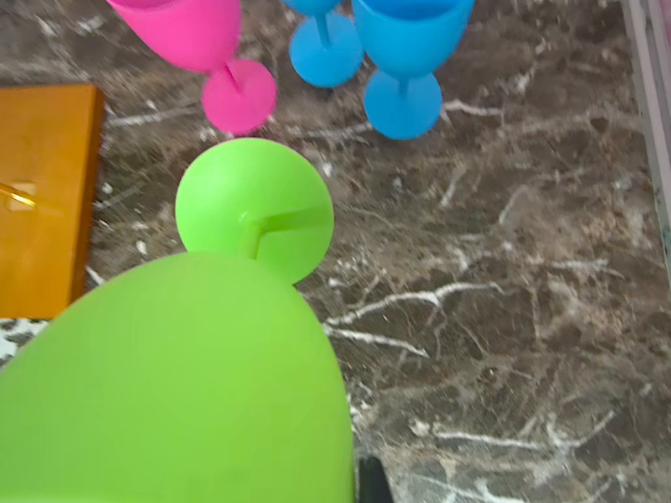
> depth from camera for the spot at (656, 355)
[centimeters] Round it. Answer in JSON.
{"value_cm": 36}
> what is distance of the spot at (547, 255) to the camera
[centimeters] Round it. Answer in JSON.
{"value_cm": 38}
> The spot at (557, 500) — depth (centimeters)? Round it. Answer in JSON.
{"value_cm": 35}
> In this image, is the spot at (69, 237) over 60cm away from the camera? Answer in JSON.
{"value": false}
